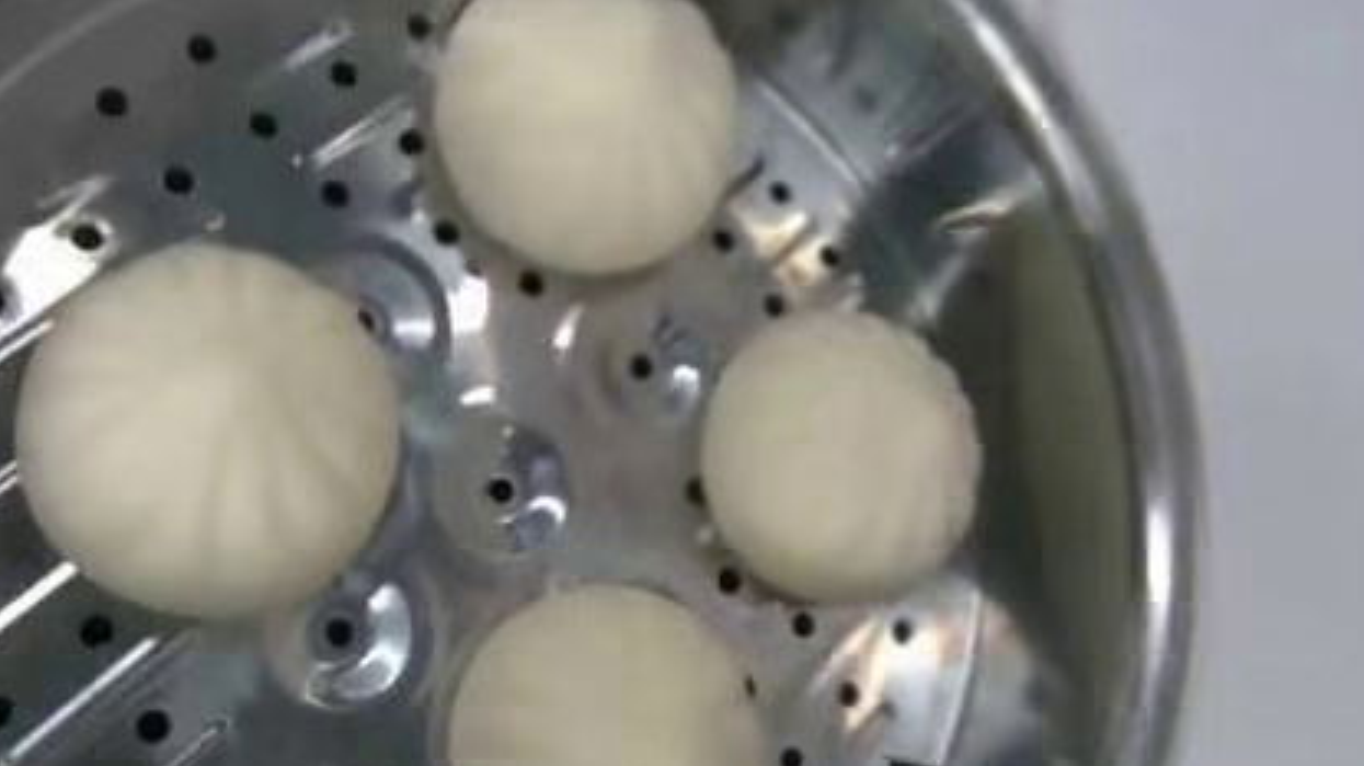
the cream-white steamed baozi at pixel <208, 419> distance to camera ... 0.19 metres
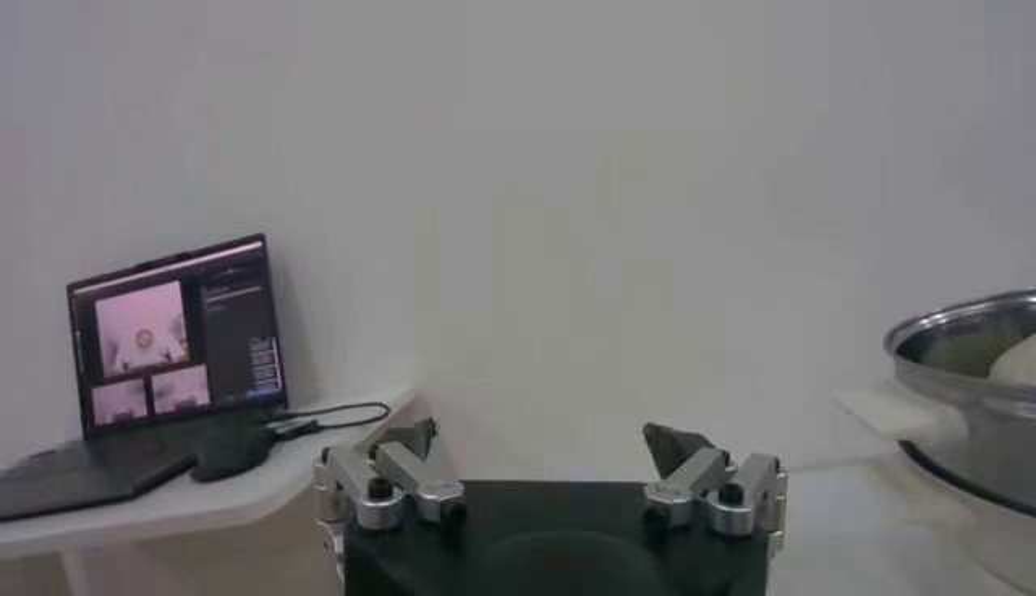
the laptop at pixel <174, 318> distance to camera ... 0.78 metres
